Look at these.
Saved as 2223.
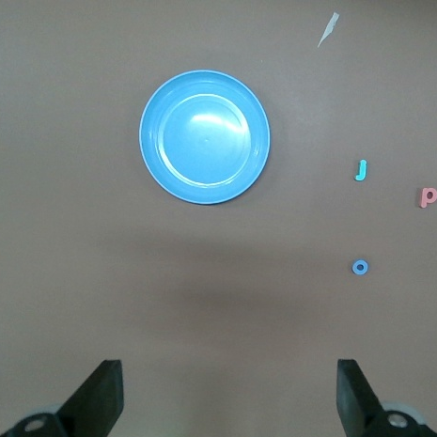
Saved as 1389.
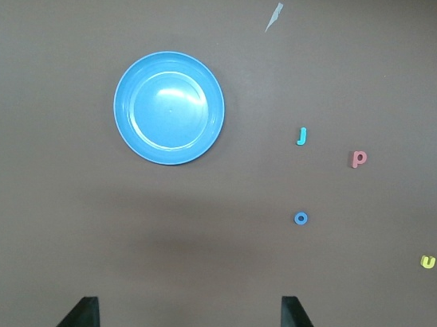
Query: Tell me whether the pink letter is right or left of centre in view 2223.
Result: right
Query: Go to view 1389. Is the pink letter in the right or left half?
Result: right
